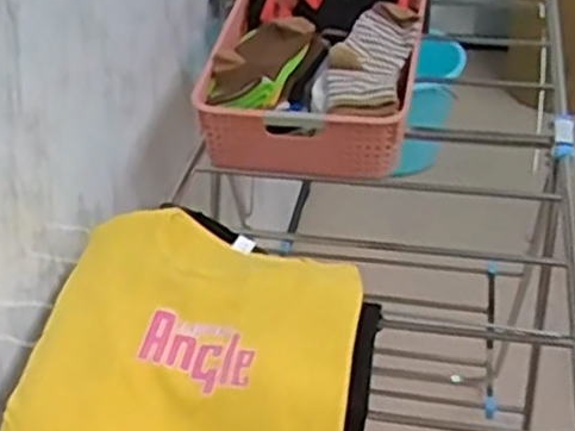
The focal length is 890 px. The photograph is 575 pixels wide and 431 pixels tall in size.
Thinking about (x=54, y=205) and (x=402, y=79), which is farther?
(x=402, y=79)

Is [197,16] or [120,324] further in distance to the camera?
[197,16]

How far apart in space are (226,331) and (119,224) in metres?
0.17

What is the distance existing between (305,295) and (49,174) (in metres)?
0.29

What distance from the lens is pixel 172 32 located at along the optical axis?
4.121 ft

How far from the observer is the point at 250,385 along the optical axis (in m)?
0.78

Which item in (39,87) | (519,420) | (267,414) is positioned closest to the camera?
(267,414)

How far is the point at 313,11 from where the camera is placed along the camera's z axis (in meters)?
1.25

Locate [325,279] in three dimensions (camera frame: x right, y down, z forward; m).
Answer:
(0.037, 0.062, 0.871)

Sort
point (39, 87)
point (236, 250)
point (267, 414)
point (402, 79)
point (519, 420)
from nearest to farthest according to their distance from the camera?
point (267, 414) → point (39, 87) → point (236, 250) → point (402, 79) → point (519, 420)

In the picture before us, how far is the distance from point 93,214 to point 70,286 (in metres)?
0.18

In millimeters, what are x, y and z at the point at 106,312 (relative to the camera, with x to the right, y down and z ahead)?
(-169, 91, 835)

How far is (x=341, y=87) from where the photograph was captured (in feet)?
3.46

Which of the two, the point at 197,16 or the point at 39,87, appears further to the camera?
the point at 197,16

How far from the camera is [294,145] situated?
103.5cm

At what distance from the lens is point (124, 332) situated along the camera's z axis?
0.83m

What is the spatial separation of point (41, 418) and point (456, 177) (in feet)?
2.16

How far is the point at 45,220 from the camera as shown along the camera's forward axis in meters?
0.90

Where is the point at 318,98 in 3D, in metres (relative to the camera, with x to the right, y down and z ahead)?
(0.037, -0.140, 1.062)

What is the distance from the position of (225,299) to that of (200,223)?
0.494 feet

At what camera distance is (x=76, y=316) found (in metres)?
0.82

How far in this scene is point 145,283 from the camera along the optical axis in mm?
860

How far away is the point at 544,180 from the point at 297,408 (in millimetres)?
549
